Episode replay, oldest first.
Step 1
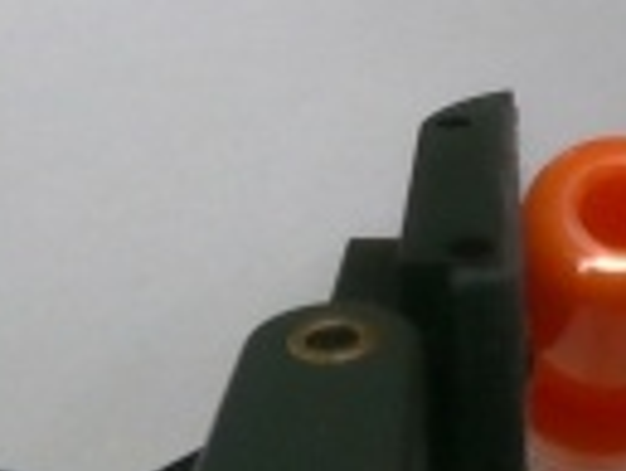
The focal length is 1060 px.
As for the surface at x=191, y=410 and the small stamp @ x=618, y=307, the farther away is the surface at x=191, y=410.
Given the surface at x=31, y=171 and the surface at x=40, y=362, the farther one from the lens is the surface at x=31, y=171.
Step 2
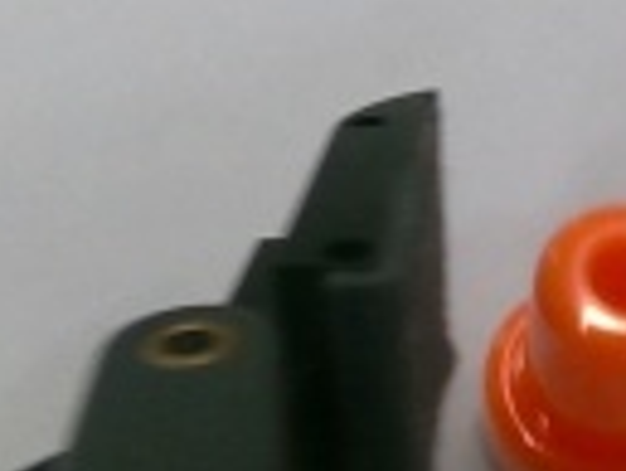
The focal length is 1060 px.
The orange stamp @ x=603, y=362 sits ninety-six millimetres from the camera.
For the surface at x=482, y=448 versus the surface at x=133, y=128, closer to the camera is the surface at x=482, y=448.
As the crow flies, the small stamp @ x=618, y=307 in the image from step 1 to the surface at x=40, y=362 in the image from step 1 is one hundred sixty-three millimetres.
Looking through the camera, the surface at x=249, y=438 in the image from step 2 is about sixty-six millimetres away.
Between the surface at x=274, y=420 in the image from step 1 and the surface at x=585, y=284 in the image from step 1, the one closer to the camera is the surface at x=274, y=420 in the image from step 1.
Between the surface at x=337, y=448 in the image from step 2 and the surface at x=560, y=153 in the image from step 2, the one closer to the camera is the surface at x=337, y=448 in the image from step 2.
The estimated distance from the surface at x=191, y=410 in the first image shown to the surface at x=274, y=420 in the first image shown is one hundred sixty millimetres.
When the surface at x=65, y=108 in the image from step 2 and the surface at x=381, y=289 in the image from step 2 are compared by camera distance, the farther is the surface at x=65, y=108 in the image from step 2.
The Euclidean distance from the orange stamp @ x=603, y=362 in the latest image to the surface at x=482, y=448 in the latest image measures thirty-two millimetres.
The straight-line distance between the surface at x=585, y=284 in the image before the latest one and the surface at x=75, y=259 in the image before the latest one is one hundred seventy-seven millimetres.
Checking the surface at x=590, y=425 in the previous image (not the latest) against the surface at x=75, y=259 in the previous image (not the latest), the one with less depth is the surface at x=590, y=425 in the previous image (not the latest).
